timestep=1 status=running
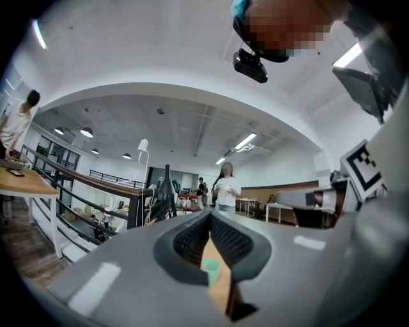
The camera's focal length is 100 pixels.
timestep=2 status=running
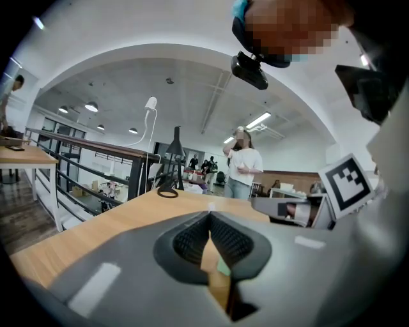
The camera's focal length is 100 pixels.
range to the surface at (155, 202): 0.45 m
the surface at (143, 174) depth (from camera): 0.64 m
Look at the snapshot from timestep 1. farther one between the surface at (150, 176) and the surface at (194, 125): the surface at (150, 176)
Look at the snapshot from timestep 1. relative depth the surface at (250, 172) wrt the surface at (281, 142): 1.51 m
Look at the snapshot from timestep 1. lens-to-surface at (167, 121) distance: 3.41 m
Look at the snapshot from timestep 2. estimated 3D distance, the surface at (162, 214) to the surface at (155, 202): 0.13 m
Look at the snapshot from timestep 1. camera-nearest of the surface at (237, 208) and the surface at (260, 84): the surface at (260, 84)
